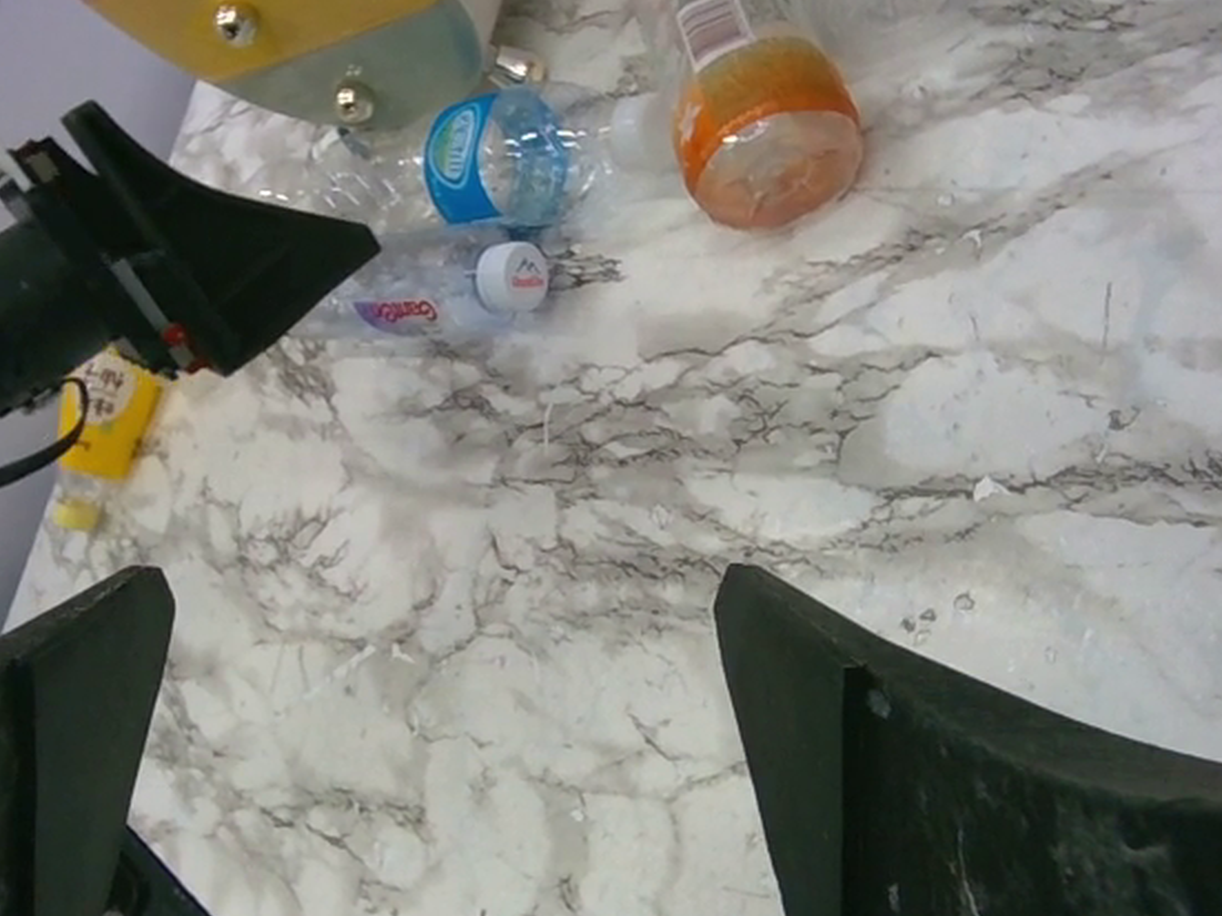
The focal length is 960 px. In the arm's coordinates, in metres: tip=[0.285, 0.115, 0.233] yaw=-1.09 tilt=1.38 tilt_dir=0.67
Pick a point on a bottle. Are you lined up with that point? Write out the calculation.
Bottle: pixel (766, 118)
Where the gripper would land if it went straight down: (939, 734)
Gap right in the picture ≈ 0.004 m
Gap up in the picture ≈ 0.201 m
Picture right, in the arm's axes = (cos(yaw), sin(yaw)) = (cos(-1.09), sin(-1.09)) = (0.462, -0.887)
Picture up, in the arm's axes = (-sin(yaw), cos(yaw)) = (0.887, 0.462)
Move = gap right · picture right + gap up · picture up = 0.004 · (0.462, -0.887) + 0.201 · (0.887, 0.462) = (0.180, 0.089) m
Goal = tip + move = (0.285, 0.115) + (0.180, 0.089) = (0.465, 0.204) m
Distance to move = √(0.180² + 0.089²) = 0.201 m
Lined up (within 0.02 m)? 0.201 ≥ 0.02, so no
